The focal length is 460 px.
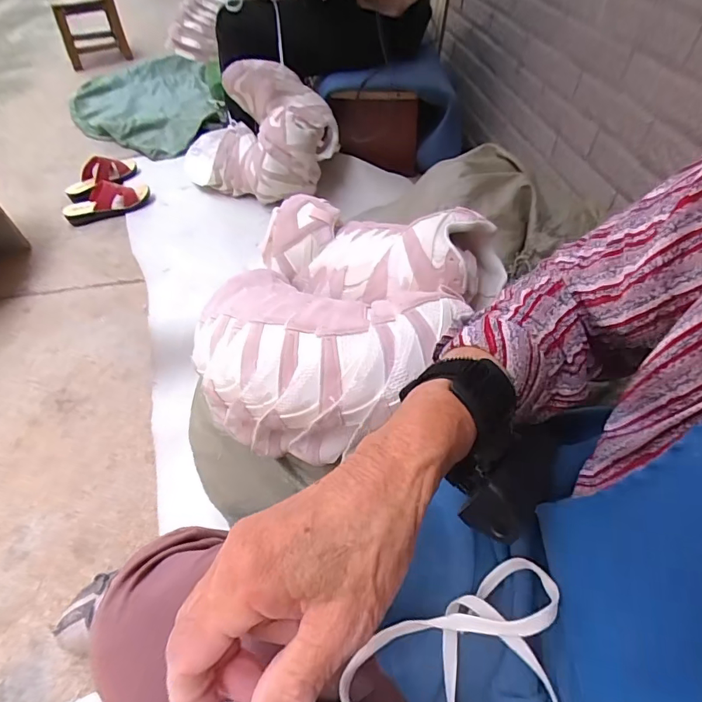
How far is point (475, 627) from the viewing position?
0.24 m

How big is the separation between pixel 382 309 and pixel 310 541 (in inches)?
11.19

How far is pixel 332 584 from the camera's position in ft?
0.59

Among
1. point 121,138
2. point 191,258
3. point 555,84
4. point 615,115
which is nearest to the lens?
point 615,115

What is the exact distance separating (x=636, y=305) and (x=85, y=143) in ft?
7.07

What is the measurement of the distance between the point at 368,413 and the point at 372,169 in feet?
4.16

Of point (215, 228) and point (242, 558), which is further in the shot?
point (215, 228)

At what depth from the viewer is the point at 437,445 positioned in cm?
21.1

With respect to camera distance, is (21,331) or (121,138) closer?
(21,331)

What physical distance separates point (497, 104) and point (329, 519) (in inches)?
59.94

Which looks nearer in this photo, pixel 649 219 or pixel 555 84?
pixel 649 219

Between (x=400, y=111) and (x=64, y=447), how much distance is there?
1.22m

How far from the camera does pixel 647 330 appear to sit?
24.6 cm

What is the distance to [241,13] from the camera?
1.35 m

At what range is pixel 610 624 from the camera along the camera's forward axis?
0.729ft

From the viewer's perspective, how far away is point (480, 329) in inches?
10.79

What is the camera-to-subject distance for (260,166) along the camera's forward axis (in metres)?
1.28

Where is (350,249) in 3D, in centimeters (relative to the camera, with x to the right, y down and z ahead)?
(-0.1, -12.5, 57.0)

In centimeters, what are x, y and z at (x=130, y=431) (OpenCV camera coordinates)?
(-41.0, 15.0, 86.2)

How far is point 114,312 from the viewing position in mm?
1087

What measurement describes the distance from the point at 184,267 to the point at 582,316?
1.10 m

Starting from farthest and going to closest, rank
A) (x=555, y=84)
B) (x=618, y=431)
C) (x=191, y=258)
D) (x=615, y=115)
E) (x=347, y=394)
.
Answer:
(x=191, y=258) > (x=555, y=84) > (x=615, y=115) > (x=347, y=394) > (x=618, y=431)

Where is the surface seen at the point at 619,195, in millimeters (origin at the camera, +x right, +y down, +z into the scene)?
(511, -294, 880)
